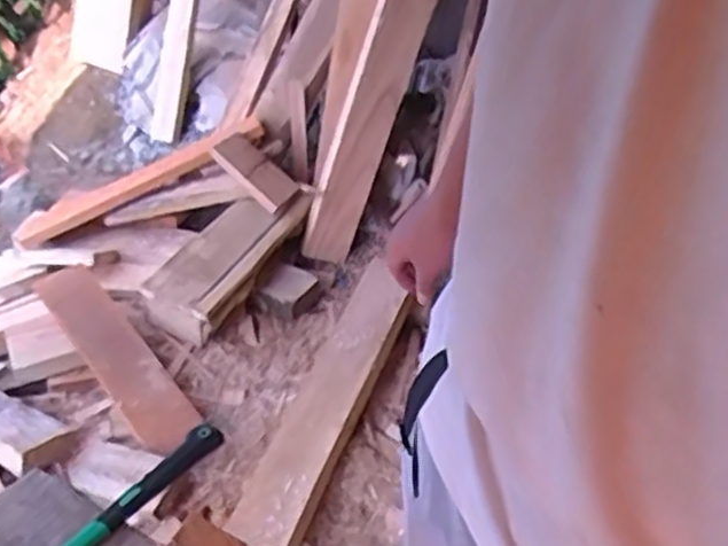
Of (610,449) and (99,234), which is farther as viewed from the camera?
(99,234)

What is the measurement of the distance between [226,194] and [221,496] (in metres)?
0.81

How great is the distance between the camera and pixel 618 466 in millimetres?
349

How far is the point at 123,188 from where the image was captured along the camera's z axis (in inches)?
80.19

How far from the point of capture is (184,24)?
2.27 metres

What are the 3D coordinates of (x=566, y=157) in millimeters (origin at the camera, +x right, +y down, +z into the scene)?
(83, -47, 321)

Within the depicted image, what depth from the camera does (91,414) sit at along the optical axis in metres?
1.56

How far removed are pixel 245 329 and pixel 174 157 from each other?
0.53 meters

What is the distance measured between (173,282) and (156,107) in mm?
794

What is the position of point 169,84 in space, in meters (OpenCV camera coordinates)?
(-0.545, -0.529, 2.268)

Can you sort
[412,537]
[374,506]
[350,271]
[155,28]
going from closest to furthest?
[412,537] → [374,506] → [350,271] → [155,28]

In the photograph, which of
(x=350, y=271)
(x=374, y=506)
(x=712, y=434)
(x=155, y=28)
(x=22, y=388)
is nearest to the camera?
(x=712, y=434)

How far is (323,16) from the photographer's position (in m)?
2.01

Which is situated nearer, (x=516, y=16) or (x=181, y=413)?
(x=516, y=16)

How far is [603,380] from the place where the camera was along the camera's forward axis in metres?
0.34

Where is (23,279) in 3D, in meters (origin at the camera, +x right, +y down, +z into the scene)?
(-0.798, 0.015, 1.916)

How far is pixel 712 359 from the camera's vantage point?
0.28 metres

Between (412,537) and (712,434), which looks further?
(412,537)

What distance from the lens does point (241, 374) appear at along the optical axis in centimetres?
165.4

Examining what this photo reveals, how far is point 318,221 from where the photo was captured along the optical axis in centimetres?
189.5

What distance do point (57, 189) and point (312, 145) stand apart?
719 mm

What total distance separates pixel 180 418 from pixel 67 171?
1032 millimetres

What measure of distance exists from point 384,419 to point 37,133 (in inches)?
59.71
